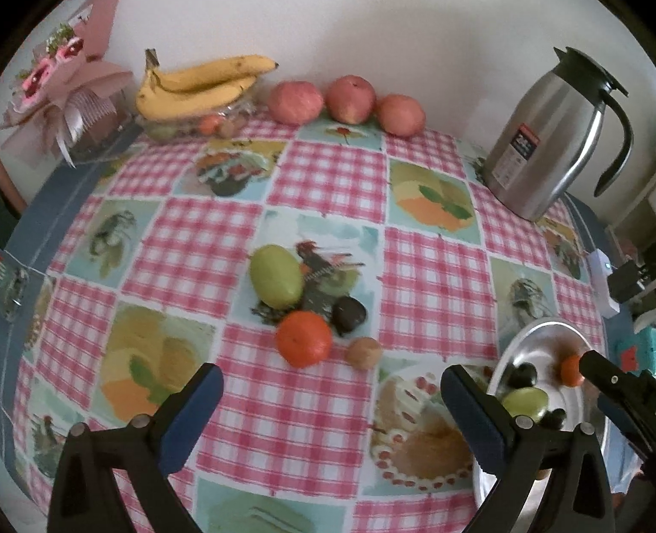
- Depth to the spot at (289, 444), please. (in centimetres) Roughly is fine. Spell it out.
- fifteen centimetres
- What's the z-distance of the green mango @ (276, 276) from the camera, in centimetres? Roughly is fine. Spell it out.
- eighteen centimetres
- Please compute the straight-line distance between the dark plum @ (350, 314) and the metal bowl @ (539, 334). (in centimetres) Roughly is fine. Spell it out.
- nineteen centimetres
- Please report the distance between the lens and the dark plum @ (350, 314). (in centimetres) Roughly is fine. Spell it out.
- nineteen centimetres
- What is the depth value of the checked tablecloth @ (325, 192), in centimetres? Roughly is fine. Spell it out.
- twenty-seven centimetres
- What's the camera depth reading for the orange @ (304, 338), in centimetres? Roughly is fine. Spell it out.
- sixteen centimetres
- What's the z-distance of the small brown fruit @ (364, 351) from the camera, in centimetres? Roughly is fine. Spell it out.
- seventeen centimetres
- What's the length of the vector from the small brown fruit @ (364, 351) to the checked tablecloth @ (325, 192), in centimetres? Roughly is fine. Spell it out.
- seventeen centimetres
